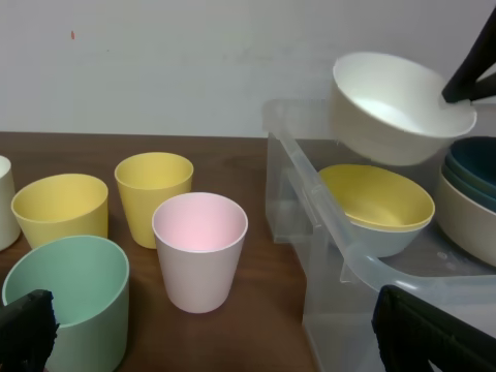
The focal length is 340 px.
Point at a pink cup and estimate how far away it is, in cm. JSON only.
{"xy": [199, 218], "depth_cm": 30.3}
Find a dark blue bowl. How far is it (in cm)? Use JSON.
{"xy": [491, 161], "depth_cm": 36.1}
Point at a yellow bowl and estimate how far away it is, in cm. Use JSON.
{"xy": [388, 205], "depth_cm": 37.5}
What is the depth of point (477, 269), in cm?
33.1
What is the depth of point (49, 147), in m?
0.550
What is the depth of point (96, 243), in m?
0.241
